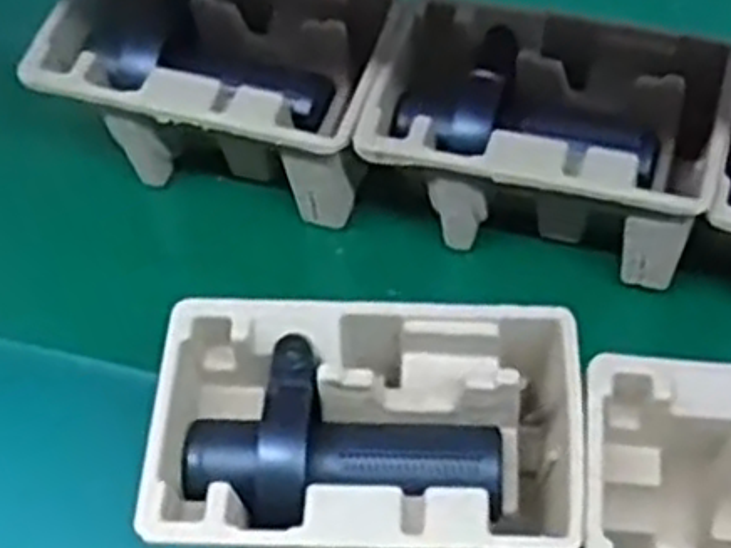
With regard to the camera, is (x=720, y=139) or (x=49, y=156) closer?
(x=720, y=139)

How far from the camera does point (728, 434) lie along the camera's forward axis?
1.870 feet

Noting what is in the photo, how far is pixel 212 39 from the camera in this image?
2.463 ft

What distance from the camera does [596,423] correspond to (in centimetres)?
55.0

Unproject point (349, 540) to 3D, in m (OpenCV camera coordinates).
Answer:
(-0.008, 0.133, 0.520)

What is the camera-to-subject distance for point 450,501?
0.529 meters

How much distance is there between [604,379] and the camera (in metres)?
0.561

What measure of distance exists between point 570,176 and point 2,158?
437mm

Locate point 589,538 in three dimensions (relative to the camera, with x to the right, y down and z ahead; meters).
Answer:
(0.111, 0.131, 0.510)

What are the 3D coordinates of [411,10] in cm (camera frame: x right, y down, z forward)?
(3.2, -17.7, 73.9)

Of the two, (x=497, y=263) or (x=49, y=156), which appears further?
(x=49, y=156)

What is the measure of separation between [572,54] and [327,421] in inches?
11.82

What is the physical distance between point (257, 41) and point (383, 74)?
0.374 ft

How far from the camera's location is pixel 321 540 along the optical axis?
521 millimetres

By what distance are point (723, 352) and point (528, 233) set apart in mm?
160

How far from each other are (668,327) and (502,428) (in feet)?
0.626

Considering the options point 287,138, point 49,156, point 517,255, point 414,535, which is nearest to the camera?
point 414,535

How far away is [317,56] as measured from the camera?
2.457 ft

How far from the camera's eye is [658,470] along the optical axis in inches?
23.14

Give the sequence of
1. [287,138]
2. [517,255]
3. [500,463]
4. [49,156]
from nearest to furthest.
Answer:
[500,463] → [287,138] → [517,255] → [49,156]

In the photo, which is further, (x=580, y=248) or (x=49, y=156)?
(x=49, y=156)

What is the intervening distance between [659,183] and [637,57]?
86 mm

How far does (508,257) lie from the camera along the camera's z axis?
75.1cm
